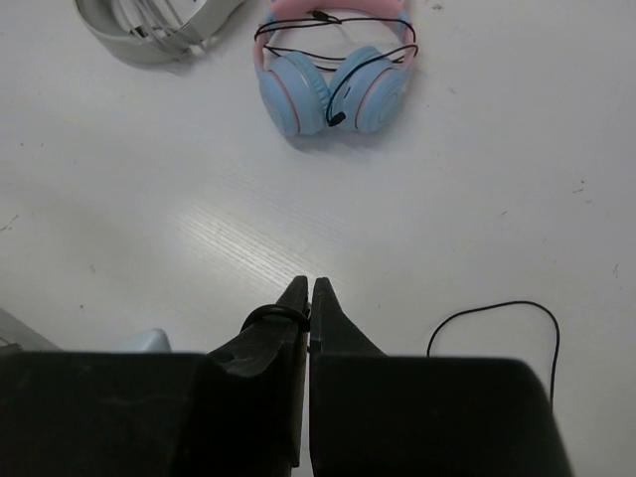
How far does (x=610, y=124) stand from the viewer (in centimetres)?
41.7

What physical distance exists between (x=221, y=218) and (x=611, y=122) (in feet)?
1.43

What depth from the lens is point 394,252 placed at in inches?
15.62

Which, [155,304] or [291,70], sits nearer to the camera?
[291,70]

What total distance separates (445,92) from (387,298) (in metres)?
0.24

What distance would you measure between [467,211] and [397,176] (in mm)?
82

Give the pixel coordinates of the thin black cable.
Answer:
(270, 309)

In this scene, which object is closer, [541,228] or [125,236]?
[541,228]

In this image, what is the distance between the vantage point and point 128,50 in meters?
0.45

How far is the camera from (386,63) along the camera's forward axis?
37.2cm

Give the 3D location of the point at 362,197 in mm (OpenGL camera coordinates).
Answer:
(38, 41, -414)

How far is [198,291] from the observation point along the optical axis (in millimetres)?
401

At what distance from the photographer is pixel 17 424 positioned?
30 millimetres

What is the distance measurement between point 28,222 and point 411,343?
1.439 feet

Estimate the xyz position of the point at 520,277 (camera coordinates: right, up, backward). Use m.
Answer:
(0.191, -0.041, -0.382)

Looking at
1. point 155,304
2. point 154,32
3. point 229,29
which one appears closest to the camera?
point 155,304

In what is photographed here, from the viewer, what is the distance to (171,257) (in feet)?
1.35

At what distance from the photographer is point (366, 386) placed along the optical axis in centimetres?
3.2
